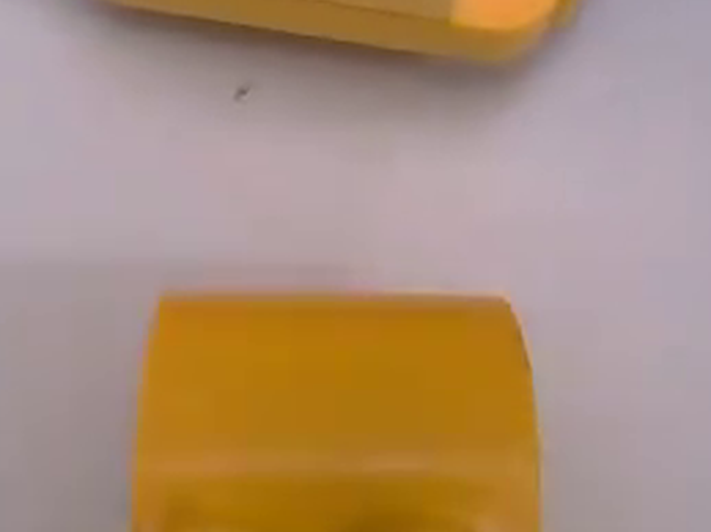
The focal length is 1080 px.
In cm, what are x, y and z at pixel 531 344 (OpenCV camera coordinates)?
(1.9, 0.9, 11.7)

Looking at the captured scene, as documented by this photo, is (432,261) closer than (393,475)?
No

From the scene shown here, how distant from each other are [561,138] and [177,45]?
44 millimetres

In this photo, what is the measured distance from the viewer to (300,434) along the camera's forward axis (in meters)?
0.088

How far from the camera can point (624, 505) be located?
4.50 inches

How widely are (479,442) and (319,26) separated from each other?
44mm

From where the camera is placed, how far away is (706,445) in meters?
0.115

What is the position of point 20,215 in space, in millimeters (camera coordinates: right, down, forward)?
(-37, -6, 118)

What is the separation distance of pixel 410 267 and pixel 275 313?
0.023m

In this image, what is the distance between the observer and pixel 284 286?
117 millimetres

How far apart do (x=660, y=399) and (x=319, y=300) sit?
40 mm

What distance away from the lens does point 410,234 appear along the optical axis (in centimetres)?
11.8

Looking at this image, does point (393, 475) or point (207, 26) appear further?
point (207, 26)

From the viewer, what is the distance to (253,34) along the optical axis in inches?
4.78

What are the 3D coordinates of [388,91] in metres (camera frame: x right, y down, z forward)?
(0.004, -0.019, 0.121)

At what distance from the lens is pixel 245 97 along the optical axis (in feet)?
0.395

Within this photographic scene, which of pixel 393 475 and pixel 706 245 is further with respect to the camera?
pixel 706 245

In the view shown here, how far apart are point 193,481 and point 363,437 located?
0.014 meters

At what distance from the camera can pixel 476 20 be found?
0.099m

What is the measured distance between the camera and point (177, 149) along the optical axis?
0.392 feet

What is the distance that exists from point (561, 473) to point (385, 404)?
0.033 meters
